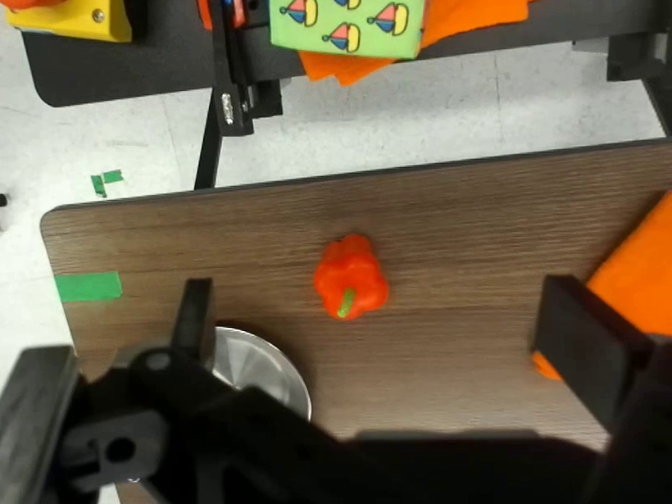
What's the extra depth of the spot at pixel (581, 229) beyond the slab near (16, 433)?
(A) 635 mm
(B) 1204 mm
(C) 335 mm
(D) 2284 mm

(C)

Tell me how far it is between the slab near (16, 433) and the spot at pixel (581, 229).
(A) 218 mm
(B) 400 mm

(B)

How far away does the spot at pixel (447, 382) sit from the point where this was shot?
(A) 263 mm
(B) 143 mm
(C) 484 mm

(C)

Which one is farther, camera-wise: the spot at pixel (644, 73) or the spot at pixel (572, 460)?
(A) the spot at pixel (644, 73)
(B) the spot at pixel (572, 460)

(A)

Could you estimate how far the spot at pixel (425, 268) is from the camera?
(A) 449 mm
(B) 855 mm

(A)

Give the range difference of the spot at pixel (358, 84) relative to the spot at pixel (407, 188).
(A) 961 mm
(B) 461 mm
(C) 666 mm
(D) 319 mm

(C)

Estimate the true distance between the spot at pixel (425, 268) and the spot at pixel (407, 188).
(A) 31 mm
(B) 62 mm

(B)

